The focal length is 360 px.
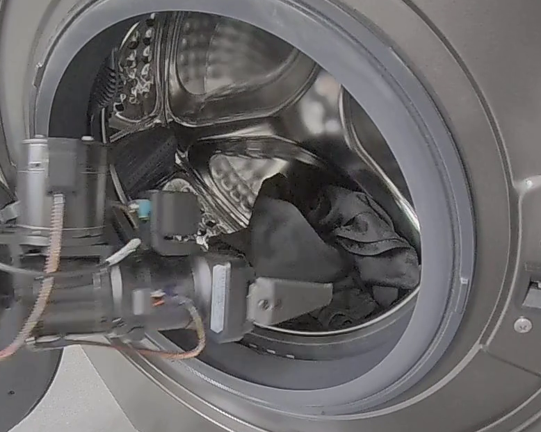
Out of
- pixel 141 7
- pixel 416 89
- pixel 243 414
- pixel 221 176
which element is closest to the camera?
pixel 416 89

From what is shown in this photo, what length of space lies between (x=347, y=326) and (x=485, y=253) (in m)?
0.200

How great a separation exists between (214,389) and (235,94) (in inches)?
14.59

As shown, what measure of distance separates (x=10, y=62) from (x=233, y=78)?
0.994 ft

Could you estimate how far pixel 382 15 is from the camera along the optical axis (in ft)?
0.420

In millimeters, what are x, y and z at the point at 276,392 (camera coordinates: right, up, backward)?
(11, -143, -281)

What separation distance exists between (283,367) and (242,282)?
13.1 cm

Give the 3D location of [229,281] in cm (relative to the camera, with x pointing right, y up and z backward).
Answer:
(-2.4, -3.9, -21.5)

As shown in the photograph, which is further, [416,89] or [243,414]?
[243,414]

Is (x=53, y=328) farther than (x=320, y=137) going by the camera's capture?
No

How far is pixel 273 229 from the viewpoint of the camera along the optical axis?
1.205 feet

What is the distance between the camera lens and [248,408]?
0.311 metres

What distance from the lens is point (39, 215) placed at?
17.6cm

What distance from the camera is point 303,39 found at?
0.461 ft

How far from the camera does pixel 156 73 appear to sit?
0.512 metres

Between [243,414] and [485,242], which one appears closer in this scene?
[485,242]

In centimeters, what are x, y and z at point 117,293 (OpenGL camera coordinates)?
(-8.9, -4.5, -19.5)

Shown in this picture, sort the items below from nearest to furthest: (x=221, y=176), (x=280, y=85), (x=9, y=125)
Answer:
(x=9, y=125) → (x=280, y=85) → (x=221, y=176)

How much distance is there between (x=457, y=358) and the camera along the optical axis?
0.589 ft

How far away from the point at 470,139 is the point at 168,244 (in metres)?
0.175

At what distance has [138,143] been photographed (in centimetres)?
49.7

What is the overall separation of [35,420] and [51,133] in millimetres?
730

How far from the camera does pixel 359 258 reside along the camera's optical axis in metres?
0.415
